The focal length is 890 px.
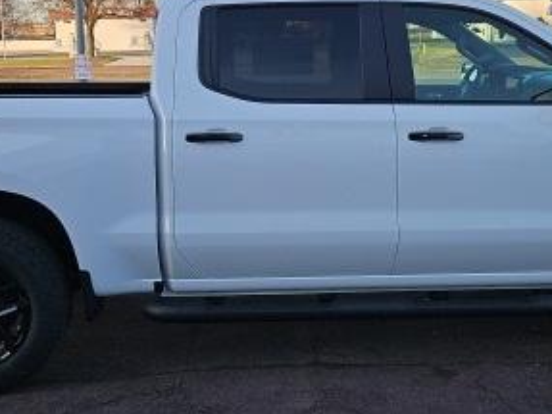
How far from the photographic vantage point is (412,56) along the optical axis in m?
4.34

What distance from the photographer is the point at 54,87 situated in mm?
5201

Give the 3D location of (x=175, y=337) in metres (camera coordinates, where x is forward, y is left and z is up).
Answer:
(5.29, 0.58, -0.75)

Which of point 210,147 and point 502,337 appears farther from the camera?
point 502,337

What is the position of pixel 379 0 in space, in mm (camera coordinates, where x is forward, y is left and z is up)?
(4385, -522, 1036)

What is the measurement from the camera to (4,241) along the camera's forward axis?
4293mm

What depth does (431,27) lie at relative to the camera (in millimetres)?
4392

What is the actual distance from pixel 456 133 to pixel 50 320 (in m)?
2.13

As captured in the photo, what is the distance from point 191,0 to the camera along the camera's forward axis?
443cm

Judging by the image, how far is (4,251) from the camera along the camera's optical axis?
4.28 metres

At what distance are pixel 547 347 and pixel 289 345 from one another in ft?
4.74

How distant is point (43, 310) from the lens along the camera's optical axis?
4.35 metres

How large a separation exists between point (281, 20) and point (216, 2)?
0.34m

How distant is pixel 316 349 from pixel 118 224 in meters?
1.43

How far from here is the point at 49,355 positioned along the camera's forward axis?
4.47m

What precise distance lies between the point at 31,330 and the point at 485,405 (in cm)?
219

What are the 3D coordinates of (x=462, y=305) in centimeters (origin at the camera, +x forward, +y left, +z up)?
(443, -93, -49)

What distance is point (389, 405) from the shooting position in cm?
424

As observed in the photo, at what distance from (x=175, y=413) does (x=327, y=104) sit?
1.61m

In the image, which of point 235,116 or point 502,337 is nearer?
point 235,116
